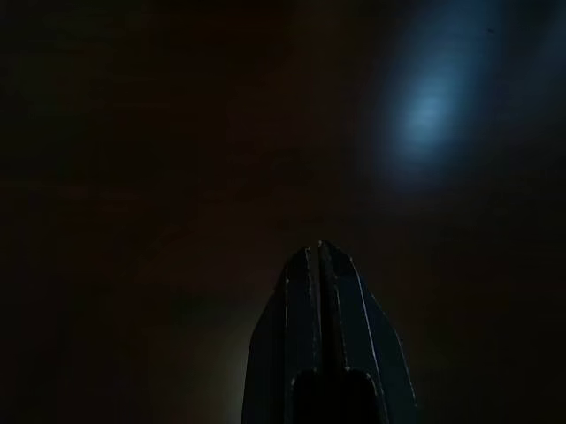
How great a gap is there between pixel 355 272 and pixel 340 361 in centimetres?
2.2

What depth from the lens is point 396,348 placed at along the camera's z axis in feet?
0.229

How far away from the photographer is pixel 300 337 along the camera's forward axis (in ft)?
0.236

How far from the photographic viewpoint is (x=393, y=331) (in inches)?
3.00

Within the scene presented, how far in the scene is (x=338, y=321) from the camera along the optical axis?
0.071 metres

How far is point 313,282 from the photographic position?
85 mm

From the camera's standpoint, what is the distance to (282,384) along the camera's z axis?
64 millimetres

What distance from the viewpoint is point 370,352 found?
0.065 m

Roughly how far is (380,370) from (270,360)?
0.067ft

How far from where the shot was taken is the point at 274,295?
82 millimetres

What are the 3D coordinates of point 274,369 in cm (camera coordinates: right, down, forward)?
(-0.2, 2.9, 6.7)

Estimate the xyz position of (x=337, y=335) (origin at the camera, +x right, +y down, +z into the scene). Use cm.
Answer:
(1.0, 2.4, 7.1)

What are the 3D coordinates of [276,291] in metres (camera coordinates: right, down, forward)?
(-0.002, 0.018, 0.083)

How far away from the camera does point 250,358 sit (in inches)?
2.80
